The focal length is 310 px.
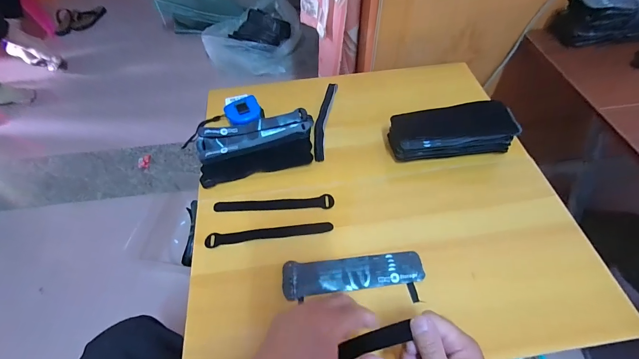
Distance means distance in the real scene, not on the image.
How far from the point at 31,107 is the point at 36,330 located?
1.02 m

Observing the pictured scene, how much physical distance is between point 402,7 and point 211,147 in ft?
1.67

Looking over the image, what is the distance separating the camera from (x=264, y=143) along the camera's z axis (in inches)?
21.99

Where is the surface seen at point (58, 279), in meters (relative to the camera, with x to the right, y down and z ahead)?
(-0.977, 0.374, 1.168)

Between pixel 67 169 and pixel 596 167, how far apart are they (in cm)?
171.1

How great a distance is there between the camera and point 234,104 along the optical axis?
0.62m

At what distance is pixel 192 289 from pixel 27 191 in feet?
3.90

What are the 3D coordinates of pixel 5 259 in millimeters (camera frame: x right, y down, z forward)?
(-1139, 290, 1135)

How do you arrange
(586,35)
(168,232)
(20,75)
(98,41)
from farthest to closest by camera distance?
(98,41) > (20,75) > (168,232) > (586,35)

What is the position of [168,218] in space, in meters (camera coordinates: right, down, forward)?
(-0.498, 0.129, 1.032)

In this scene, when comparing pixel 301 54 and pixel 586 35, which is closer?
pixel 586 35

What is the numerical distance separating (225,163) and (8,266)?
1156 mm

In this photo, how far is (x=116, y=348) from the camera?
0.44 m

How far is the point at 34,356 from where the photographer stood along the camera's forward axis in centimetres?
112.0

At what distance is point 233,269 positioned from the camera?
466 millimetres

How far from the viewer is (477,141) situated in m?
0.53

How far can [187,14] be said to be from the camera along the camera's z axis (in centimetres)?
160.1

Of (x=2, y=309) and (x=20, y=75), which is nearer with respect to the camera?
(x=2, y=309)

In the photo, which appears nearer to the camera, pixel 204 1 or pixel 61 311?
pixel 61 311

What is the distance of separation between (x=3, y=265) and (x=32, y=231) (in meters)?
0.16

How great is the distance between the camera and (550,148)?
809mm

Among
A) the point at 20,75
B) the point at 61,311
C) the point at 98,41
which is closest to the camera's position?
the point at 61,311

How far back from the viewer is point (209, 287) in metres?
0.45
